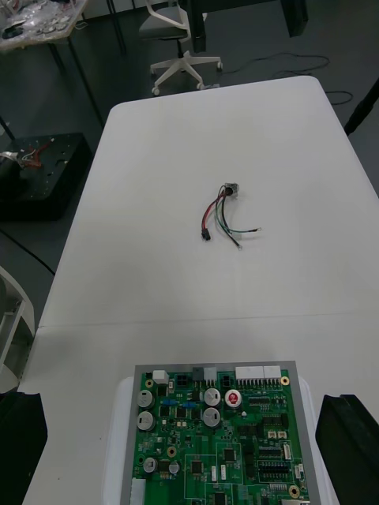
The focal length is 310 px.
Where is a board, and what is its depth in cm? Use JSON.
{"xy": [250, 439], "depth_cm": 31.9}
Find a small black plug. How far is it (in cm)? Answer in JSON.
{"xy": [205, 235], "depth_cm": 67.9}
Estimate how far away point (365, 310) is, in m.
0.527
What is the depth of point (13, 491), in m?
0.080
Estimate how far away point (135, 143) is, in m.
0.958
